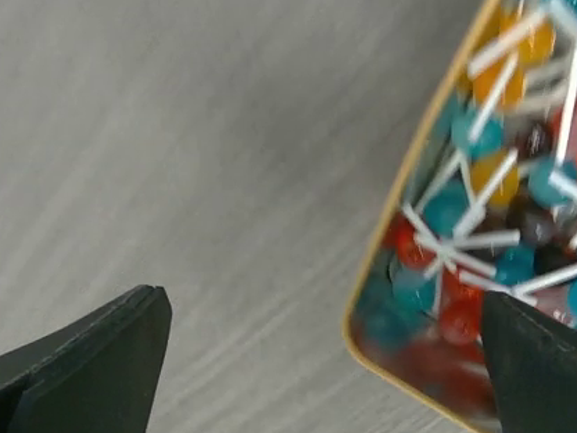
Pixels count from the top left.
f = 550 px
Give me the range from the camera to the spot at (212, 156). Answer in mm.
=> 207 mm or so.
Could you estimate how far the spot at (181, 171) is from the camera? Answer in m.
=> Looks like 0.216 m.
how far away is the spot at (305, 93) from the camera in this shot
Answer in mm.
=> Depth: 185 mm.
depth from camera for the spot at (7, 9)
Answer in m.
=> The spot at (7, 9) sits about 0.234 m away.
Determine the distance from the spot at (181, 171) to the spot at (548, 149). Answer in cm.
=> Approximately 13.4 cm.
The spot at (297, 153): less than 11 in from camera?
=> yes
